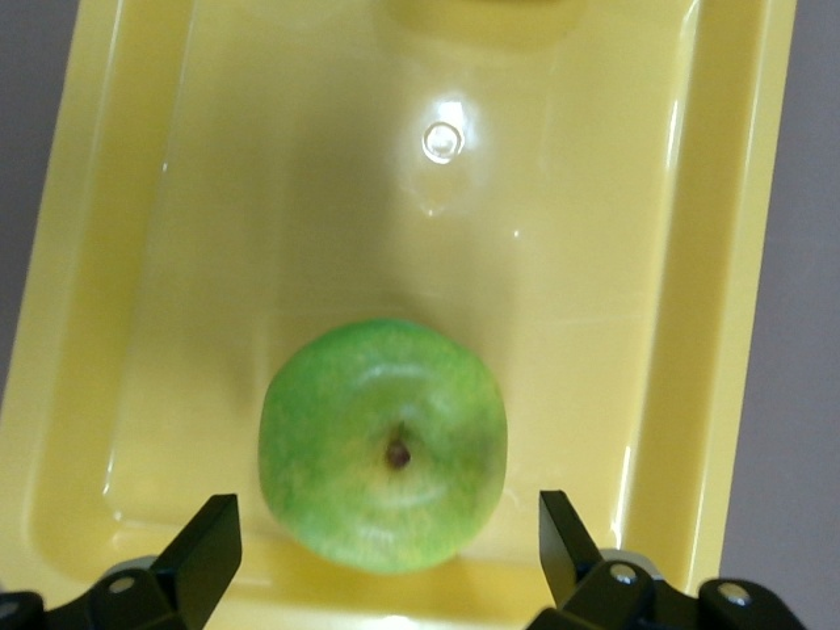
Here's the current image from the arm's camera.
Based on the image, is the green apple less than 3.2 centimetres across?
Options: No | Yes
No
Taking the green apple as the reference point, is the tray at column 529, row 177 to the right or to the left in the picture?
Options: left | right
right
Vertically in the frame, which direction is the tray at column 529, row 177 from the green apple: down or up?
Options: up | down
up
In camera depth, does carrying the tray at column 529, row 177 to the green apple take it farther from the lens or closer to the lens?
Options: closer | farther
closer
